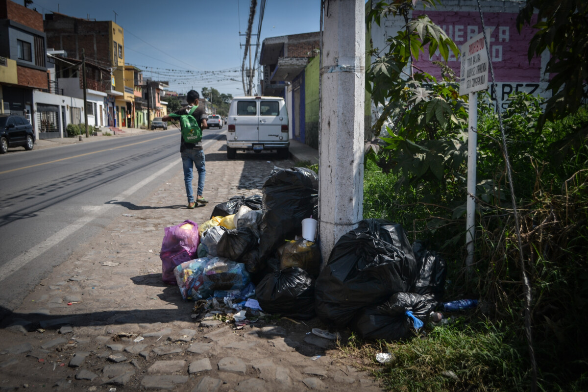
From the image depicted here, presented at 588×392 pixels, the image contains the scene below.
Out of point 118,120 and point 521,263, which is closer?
point 521,263

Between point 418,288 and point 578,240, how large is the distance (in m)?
1.06

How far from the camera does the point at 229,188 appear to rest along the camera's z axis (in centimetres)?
878

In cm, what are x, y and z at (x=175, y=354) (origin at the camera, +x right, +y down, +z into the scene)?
(-76, 102, 263)

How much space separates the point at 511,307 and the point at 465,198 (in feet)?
4.63

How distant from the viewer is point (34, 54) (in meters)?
29.9

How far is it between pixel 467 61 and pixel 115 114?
186 feet

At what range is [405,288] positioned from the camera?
285cm

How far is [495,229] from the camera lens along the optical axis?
2.93 meters

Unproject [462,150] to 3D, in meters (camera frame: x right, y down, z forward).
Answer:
(1.45, -0.39, 3.52)

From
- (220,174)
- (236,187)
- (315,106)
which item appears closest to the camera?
(236,187)

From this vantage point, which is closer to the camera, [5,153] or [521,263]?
[521,263]

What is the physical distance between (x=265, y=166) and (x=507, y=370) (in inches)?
426

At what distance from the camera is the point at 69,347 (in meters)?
2.71

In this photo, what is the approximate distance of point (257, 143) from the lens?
45.6ft

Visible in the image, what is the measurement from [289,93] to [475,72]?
27.0 meters

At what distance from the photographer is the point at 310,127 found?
18.0 metres

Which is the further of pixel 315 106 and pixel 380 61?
pixel 315 106

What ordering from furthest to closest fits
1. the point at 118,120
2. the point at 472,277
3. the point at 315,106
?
the point at 118,120
the point at 315,106
the point at 472,277

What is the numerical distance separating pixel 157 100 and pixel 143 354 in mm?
83250

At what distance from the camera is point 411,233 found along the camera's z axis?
13.0ft

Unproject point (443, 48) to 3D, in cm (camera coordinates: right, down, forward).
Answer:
(134, -132, 368)

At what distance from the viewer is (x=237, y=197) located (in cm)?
494
